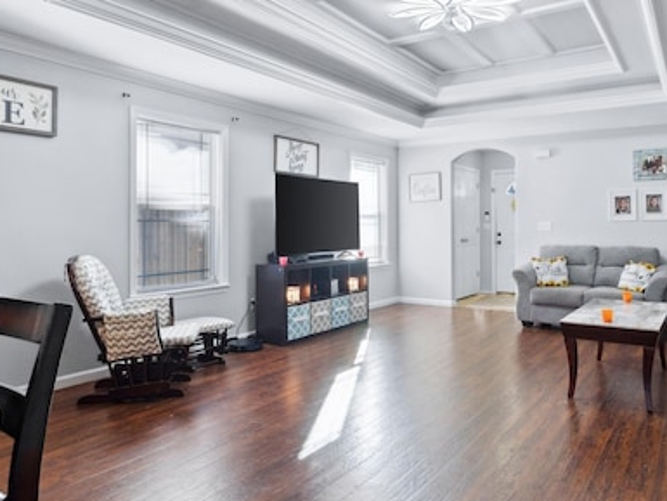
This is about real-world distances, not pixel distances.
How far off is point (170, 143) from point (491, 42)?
298cm

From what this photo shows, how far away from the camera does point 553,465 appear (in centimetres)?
253

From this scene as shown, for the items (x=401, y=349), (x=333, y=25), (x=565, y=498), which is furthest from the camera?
(x=401, y=349)

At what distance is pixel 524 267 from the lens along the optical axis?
5978 millimetres

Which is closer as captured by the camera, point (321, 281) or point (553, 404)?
point (553, 404)

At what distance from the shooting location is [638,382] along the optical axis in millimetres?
3694

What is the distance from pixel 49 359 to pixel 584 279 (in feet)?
19.4

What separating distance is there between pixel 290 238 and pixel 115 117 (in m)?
1.93

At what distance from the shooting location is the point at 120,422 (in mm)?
3432

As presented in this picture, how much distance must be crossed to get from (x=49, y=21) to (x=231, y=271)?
2578mm

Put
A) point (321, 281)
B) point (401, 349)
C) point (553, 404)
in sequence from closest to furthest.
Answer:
1. point (553, 404)
2. point (401, 349)
3. point (321, 281)

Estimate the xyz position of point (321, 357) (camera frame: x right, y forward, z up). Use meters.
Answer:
(-0.09, 4.75, -0.93)

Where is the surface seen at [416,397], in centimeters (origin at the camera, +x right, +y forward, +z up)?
(57, 359, -99)

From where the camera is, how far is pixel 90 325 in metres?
3.85

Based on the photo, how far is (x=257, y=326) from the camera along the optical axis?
5.56 meters

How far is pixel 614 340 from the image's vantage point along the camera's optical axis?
3.30m

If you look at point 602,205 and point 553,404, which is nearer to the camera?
point 553,404

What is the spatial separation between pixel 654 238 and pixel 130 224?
18.2 feet

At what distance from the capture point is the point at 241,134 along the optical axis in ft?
17.6

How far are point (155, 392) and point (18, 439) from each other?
8.87 feet

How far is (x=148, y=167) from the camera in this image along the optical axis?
4718 millimetres

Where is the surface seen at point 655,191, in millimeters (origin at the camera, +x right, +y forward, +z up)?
(3783, 5845, 690)

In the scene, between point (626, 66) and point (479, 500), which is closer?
point (479, 500)
